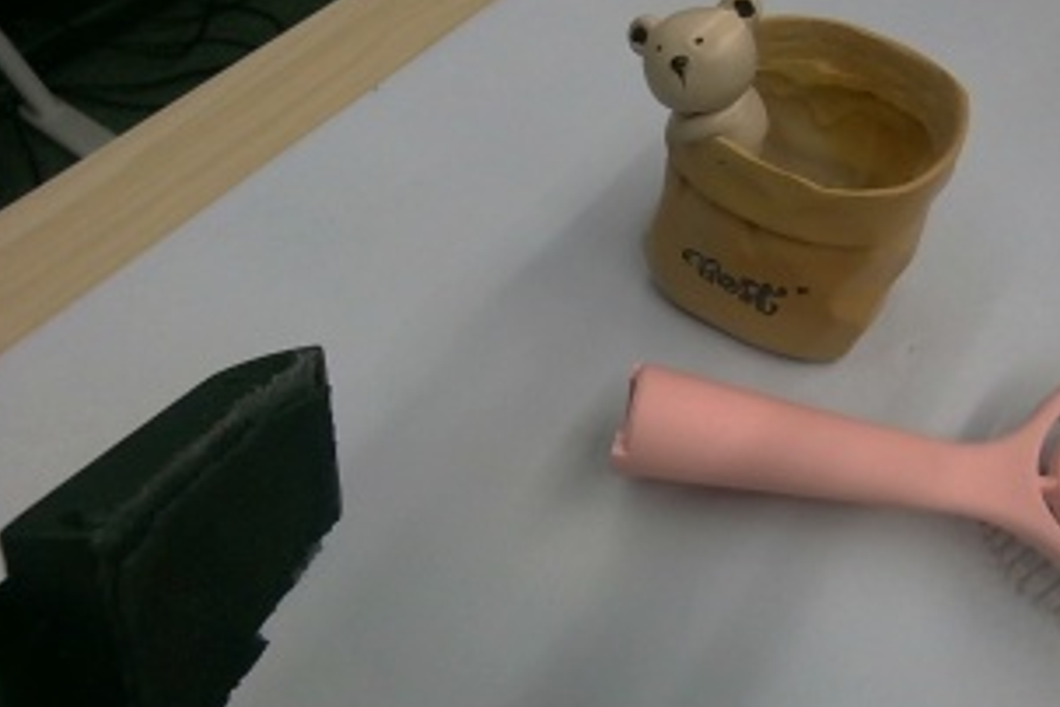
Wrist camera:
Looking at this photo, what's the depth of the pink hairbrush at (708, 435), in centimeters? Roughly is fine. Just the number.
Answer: 20
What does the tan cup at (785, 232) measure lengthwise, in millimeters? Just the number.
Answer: 95
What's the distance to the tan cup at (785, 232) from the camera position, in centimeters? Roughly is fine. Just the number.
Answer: 20
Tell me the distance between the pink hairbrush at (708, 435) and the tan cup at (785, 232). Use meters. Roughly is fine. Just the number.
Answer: 0.06
